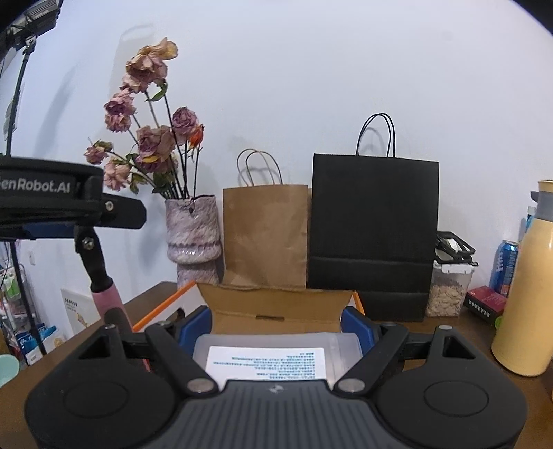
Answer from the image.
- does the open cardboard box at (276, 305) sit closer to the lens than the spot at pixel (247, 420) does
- nope
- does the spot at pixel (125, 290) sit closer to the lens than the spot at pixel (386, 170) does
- nope
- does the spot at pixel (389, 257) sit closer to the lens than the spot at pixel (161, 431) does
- nope
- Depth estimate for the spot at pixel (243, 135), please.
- 574 millimeters
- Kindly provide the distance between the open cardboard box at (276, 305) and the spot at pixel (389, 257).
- 237 millimeters
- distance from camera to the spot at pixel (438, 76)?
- 423 millimeters
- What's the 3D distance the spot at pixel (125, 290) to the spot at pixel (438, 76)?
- 1146 millimeters
